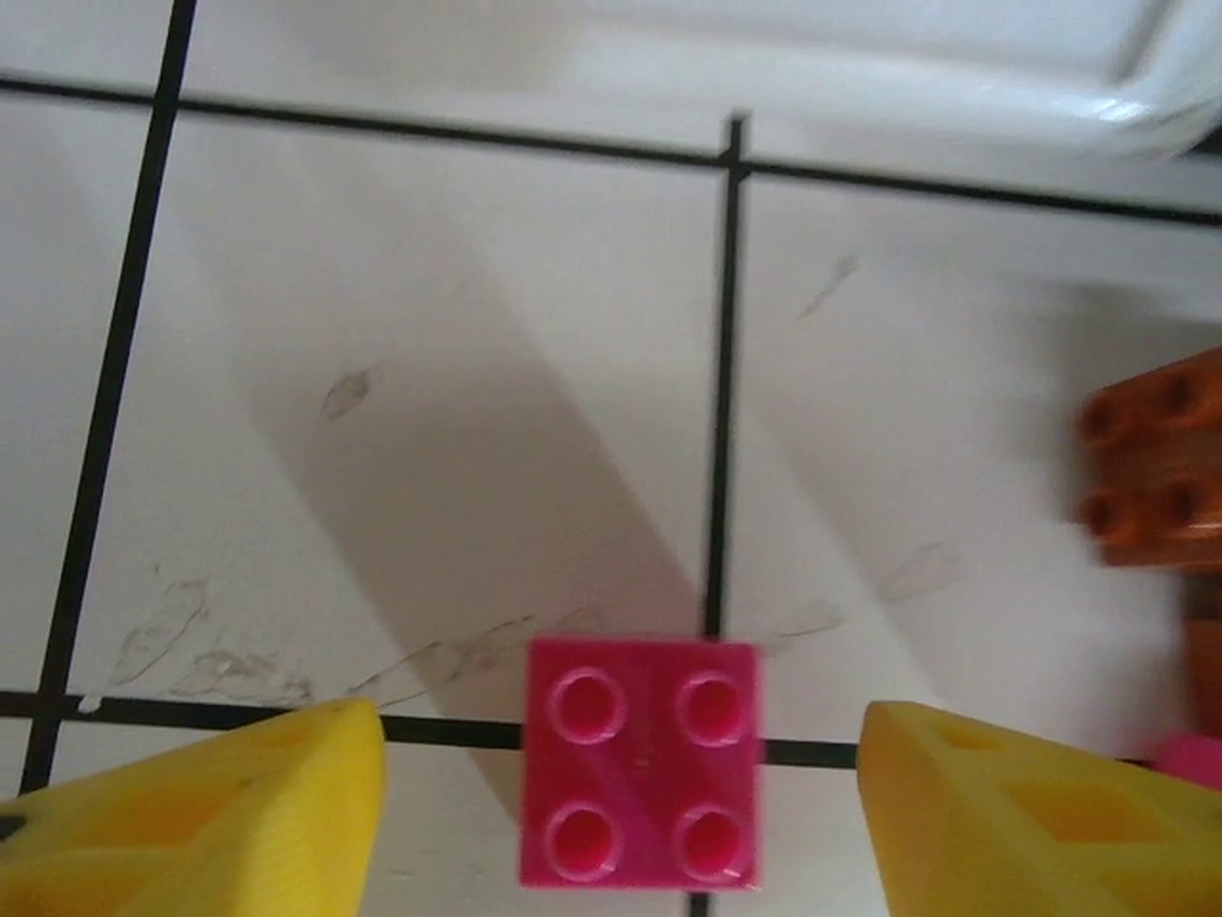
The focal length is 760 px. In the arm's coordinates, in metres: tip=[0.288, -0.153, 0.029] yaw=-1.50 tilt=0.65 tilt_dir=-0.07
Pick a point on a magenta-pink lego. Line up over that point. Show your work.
Magenta-pink lego: at (642, 726)
Spot straight below the gripper: (616, 735)
Gap right in the picture: about 0.003 m
Gap up in the picture: about 0.001 m
Picture right, in the arm's axes = (cos(yaw), sin(yaw)) = (cos(-1.50), sin(-1.50)) = (0.071, -0.997)
Picture up, in the arm's axes = (-sin(yaw), cos(yaw)) = (0.997, 0.071)
Move = gap right * picture right + gap up * picture up = 0.003 * (0.071, -0.997) + 0.001 * (0.997, 0.071) = (0.001, -0.003) m
Goal = tip + move = (0.288, -0.153) + (0.001, -0.003) = (0.289, -0.156) m
Length of the move = sqrt(0.001^2 + (-0.003)^2) = 0.003 m
Already lined up (within 0.02 m)? 0.003 < 0.02, so yes
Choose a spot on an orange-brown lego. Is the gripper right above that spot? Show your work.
Orange-brown lego: at (1152, 428)
Spot straight below the gripper: (616, 735)
Gap right in the picture: about 0.082 m
Gap up in the picture: about 0.042 m
Picture right, in the arm's axes = (cos(yaw), sin(yaw)) = (cos(-1.50), sin(-1.50)) = (0.071, -0.997)
Picture up, in the arm's axes = (-sin(yaw), cos(yaw)) = (0.997, 0.071)
Move = gap right * picture right + gap up * picture up = 0.082 * (0.071, -0.997) + 0.042 * (0.997, 0.071) = (0.048, -0.079) m
Goal = tip + move = (0.288, -0.153) + (0.048, -0.079) = (0.336, -0.232) m
Length of the move = sqrt(0.048^2 + (-0.079)^2) = 0.092 m
Lined up (within 0.02 m)? 0.092 >= 0.02, so no
